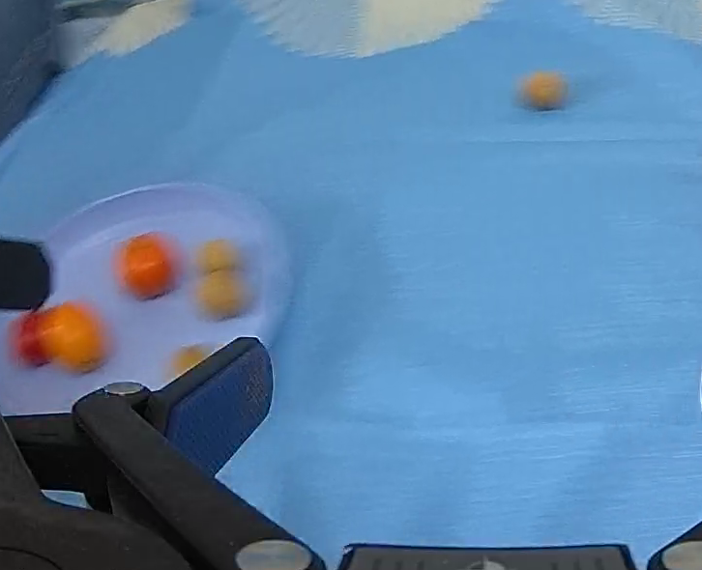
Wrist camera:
Query: Is pixel 155,312 more than 0.9 meters from where the picture was taken?
Result: No
Query: pixel 662,110 further than 1 meter from cam
Result: No
Query: depth from camera for pixel 508,471
In m, please.
Result: 0.314 meters
Query: Between pixel 345,413 and pixel 350,280, which is further from where the shot was taken?
Result: Pixel 350,280
